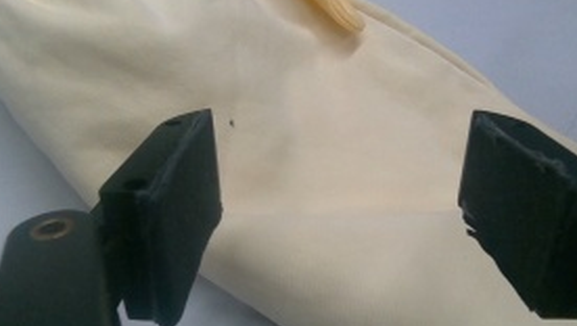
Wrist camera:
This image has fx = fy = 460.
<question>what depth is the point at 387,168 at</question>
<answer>about 0.185 m</answer>
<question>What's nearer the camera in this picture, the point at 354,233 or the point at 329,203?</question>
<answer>the point at 354,233</answer>
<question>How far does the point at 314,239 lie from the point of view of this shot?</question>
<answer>about 0.134 m</answer>
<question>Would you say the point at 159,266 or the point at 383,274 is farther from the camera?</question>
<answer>the point at 383,274</answer>
